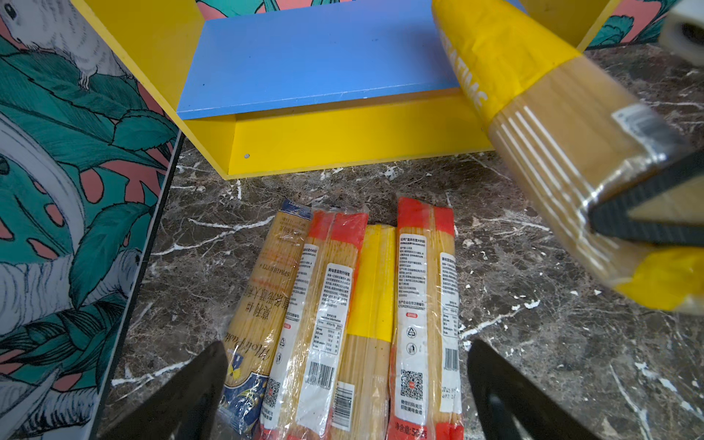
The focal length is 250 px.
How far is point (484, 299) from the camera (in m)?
0.326
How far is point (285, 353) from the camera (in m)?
0.280
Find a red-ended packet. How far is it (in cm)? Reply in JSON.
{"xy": [424, 379], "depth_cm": 25.8}
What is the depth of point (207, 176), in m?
0.451
